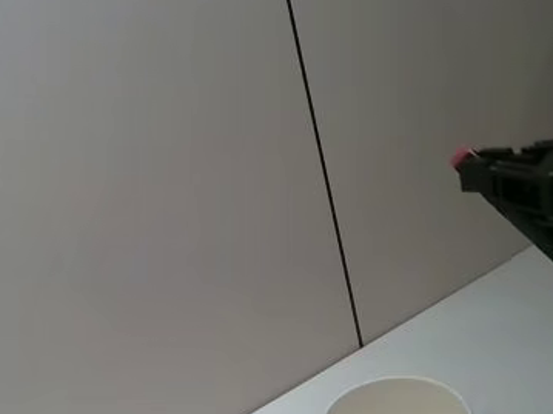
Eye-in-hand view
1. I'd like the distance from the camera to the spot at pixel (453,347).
It's about 65.6 cm away.
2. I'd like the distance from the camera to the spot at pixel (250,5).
It's about 56.6 cm away.
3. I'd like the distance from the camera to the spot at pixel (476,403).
It's about 57.2 cm away.
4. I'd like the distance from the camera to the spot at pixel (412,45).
It's about 68.8 cm away.
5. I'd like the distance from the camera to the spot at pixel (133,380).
It's about 55.1 cm away.
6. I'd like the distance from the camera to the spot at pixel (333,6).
It's about 62.0 cm away.
